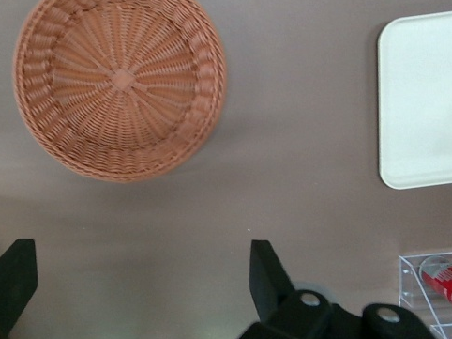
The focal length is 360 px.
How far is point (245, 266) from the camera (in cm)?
62.0
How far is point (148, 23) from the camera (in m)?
0.52
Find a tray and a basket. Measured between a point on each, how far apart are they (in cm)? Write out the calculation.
Tray: pixel (426, 104), depth ≈ 55.5 cm
Basket: pixel (119, 72), depth ≈ 53.9 cm
Difference in the image plane ≈ 47.0 cm
Depth difference = 55.5 − 53.9 = 1.6 cm
Total distance = √(difference in the image plane² + depth difference²) = √(47.0² + 1.6²) = 47.0 cm
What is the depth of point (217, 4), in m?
0.53
